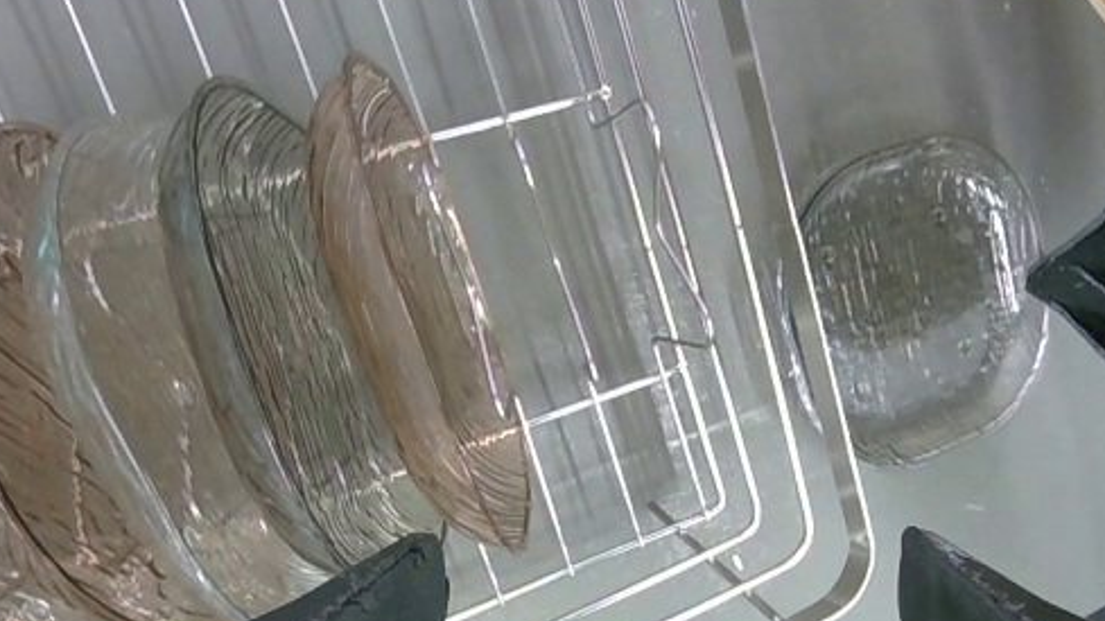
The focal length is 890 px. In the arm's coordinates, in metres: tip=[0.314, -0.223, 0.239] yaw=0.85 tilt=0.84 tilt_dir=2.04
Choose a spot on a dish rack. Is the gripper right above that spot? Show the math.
Dish rack: at (563, 37)
Going straight down, the gripper lands at: (462, 435)
Offset right in the image ≈ 0.042 m
Offset up in the image ≈ 0.155 m
Image right, in the arm's axes = (cos(yaw), sin(yaw)) = (cos(0.85), sin(0.85)) = (0.660, 0.751)
Image up, in the arm's axes = (-sin(yaw), cos(yaw)) = (-0.751, 0.660)
Move = offset right * image right + offset up * image up = 0.042 * (0.660, 0.751) + 0.155 * (-0.751, 0.660) = (-0.089, 0.134) m
Goal = tip + move = (0.314, -0.223) + (-0.089, 0.134) = (0.225, -0.089) m
Distance to move = sqrt((-0.089)^2 + 0.134^2) = 0.161 m
Lined up (within 0.02 m)? 0.161 >= 0.02, so no
